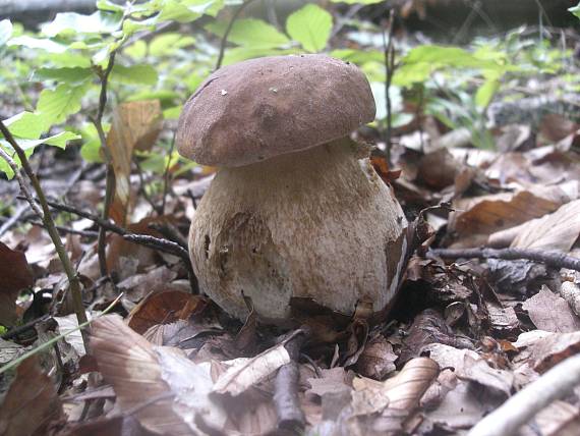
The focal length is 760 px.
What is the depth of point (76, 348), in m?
0.340
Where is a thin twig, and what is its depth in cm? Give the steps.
Position in the image: (109, 163)
Edges: (103, 275), (113, 51)
Apparent span = sqrt((113 - 103)^2 + (275 - 51)^2) = 224 px
Actual span ≈ 11.9 cm
Distance from the camera = focal length * actual span / apparent span = 760 * 11.9 / 224 = 40.4 cm
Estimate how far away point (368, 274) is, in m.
0.332
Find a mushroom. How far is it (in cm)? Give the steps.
Position in the image: (290, 189)
Edges: (257, 59), (319, 304)
Apparent span = sqrt((319 - 257)^2 + (304 - 59)^2) = 253 px
Actual span ≈ 11.1 cm
Distance from the camera = focal length * actual span / apparent span = 760 * 11.1 / 253 = 33.3 cm
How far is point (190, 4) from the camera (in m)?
0.362
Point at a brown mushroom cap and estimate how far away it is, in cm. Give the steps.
Position in the image: (272, 108)
Edges: (178, 130), (369, 88)
Apparent span = sqrt((369 - 178)^2 + (130 - 88)^2) = 196 px
Actual span ≈ 8.1 cm
Distance from the camera = focal length * actual span / apparent span = 760 * 8.1 / 196 = 31.4 cm
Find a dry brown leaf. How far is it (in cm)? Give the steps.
Position in the image: (127, 141)
Edges: (113, 218), (140, 101)
Apparent span = sqrt((140 - 113)^2 + (218 - 101)^2) = 120 px
Actual span ≈ 6.9 cm
Distance from the camera = focal length * actual span / apparent span = 760 * 6.9 / 120 = 43.7 cm
